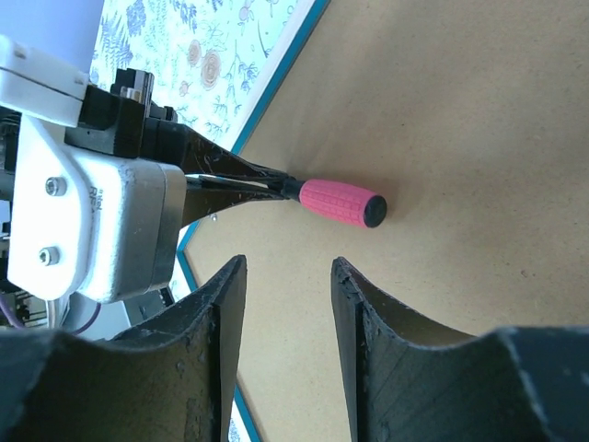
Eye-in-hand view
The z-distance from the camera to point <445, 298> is 18cm.
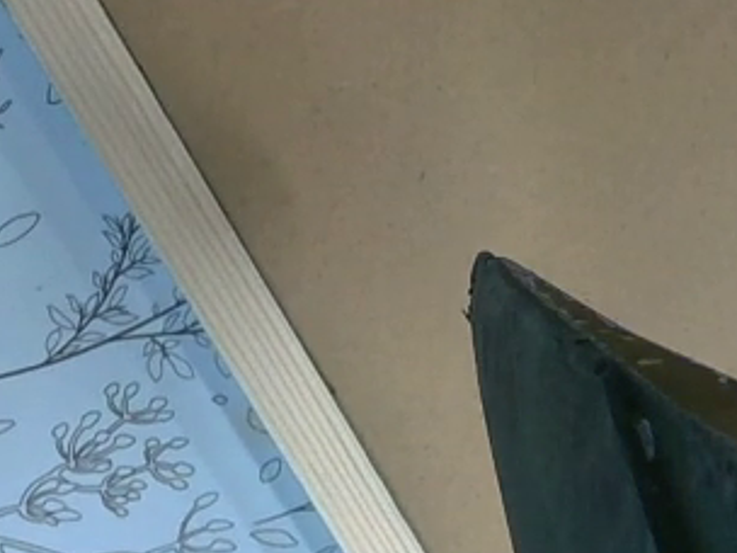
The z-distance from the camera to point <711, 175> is 23cm.
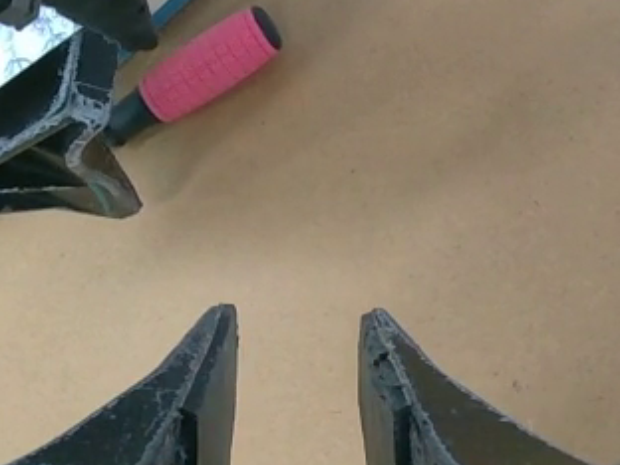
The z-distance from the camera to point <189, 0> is 32cm.
